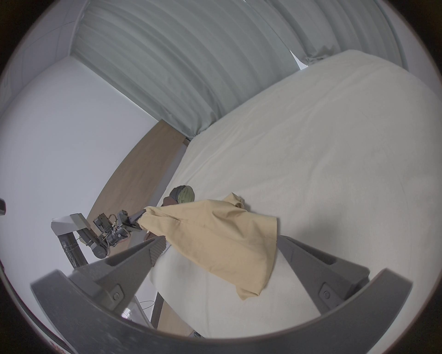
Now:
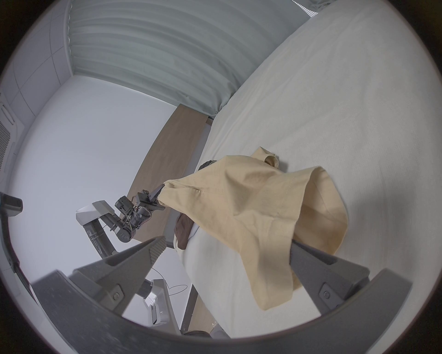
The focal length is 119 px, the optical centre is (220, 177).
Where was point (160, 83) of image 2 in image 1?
[148, 95]
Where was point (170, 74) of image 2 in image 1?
[159, 89]
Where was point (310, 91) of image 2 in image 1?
[276, 152]
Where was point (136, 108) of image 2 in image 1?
[118, 112]
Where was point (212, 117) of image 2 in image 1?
[189, 139]
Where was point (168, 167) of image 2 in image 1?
[139, 182]
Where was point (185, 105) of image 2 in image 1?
[166, 122]
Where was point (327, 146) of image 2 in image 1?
[278, 201]
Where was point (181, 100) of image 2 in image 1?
[163, 116]
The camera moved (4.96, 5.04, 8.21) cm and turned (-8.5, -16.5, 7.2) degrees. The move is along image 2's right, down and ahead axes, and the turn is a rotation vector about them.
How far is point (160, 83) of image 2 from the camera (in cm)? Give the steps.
Match in image 1: (148, 95)
Lens distortion: too large to triangulate
Estimated depth: about 104.7 cm
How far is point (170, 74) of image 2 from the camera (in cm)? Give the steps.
Match in image 1: (159, 89)
Lens distortion: too large to triangulate
Estimated depth: about 95.1 cm
